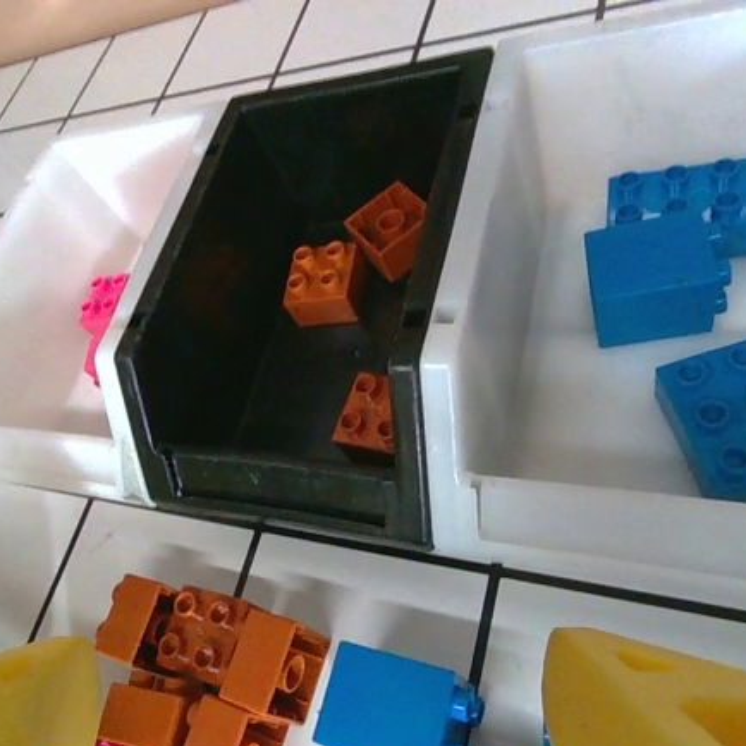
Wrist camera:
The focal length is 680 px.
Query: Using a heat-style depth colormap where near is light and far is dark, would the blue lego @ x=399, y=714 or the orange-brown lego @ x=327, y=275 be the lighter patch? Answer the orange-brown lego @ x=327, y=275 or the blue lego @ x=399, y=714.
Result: the blue lego
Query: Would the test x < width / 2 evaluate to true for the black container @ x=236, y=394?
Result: yes
